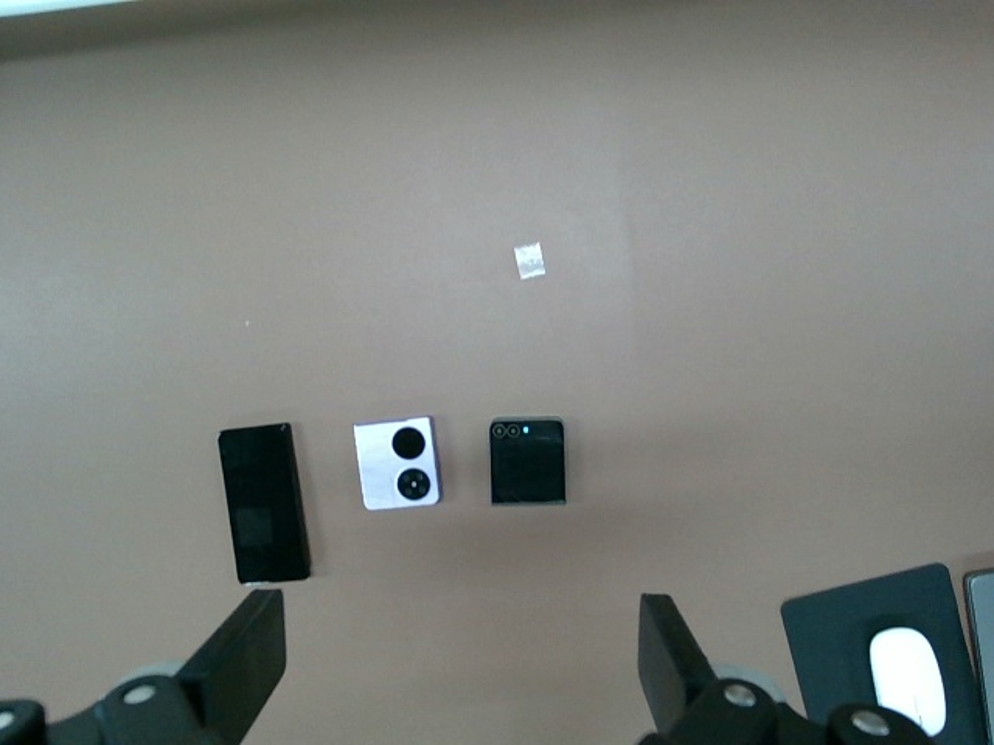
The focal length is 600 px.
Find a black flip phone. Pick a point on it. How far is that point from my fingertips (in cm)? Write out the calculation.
Where the fingertips would meet: pixel (464, 606), depth ≈ 16.4 cm
Black flip phone: pixel (257, 453), depth ≈ 58.4 cm
Forward = object depth - fingertip depth = 58.4 - 16.4 = 42.0 cm
Right of the fingertips ≈ -22.8 cm
Down from the fingertips ≈ 1.0 cm
Distance = sqrt(forward^2 + right^2 + down^2) = sqrt(42.0^2 + (-22.8)^2 + 1.0^2) = 47.8 cm
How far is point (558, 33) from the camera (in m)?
0.54
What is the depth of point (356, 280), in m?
0.57
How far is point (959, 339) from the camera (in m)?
0.55
